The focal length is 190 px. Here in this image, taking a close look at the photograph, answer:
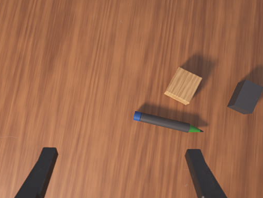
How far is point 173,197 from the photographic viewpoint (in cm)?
35.6

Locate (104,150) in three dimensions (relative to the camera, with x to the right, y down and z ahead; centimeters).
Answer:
(-5.5, 10.4, 37.2)

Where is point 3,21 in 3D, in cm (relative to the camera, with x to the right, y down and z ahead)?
(-30.2, -18.3, 41.9)

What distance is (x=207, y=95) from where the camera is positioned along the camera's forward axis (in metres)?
0.381

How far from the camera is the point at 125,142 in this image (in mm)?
373

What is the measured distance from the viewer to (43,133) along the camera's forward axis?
38.0 centimetres

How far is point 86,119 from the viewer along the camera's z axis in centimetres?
38.2

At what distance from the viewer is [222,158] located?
36.4cm

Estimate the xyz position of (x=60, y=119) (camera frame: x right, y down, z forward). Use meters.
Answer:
(-0.151, 0.042, 0.383)

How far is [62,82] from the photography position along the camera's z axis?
39.4 cm

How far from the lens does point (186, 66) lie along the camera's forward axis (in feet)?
1.282

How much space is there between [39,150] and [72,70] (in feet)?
0.597

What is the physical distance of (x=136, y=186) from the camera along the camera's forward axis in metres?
0.361
